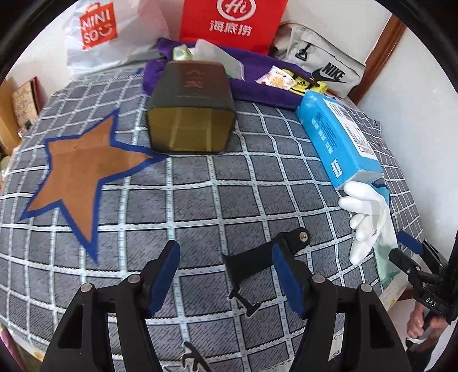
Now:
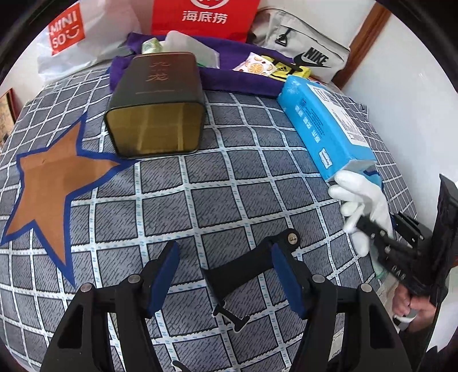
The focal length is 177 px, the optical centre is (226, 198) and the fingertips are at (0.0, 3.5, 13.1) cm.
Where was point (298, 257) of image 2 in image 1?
[307, 254]
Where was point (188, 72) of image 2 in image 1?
[220, 82]
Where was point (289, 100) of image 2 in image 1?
[307, 113]
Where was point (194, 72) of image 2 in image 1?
[225, 82]
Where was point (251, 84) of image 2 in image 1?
[273, 96]
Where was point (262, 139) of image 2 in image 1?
[281, 148]
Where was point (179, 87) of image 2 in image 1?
[213, 94]
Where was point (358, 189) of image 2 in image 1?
[365, 197]
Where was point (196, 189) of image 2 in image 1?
[222, 185]
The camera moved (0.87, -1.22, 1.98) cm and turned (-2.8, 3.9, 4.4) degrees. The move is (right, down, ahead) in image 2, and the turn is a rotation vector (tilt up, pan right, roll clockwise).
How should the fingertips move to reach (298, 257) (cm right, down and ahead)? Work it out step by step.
In image 1: (307, 254)
Lens distortion: noticeable, but triangulation still works here
With the camera's turn undone = (307, 254) rotated by (2.8, -3.9, -4.4) degrees = (295, 238)
Disparity in y = 238 − 257 = -19 px
Pixels from centre = 238 − 198 = 40 px
Depth = (focal length × move down − pixels from centre × move ahead) / disparity = (177 × (-1.22) − 40 × 1.98) / (-19) = (-215.94 − 79.2) / (-19) = -295.14 / (-19) = 15.5 cm
Right of the camera ≈ 7.0 cm
Down from the camera ≈ 5.7 cm
From the fingertips = (right, down, depth) − fingertips = (7.0, 5.7, 15.5) − (0.0, 3.5, 13.1) = (7.0, 2.2, 2.4) cm
Would closing now pinch that exact spot? no
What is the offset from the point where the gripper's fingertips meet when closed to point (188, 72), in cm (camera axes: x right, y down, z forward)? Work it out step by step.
In image 1: (220, 82)
Lens distortion: too large to triangulate
Depth by eye ≈ 12.7 cm
Right of the camera ≈ -3.4 cm
Down from the camera ≈ -11.5 cm
From the fingertips = (right, down, depth) − fingertips = (-3.4, -11.5, 12.7) − (0.0, 3.5, 13.1) = (-3.4, -15.0, -0.4) cm
Would closing now pinch that exact spot? no
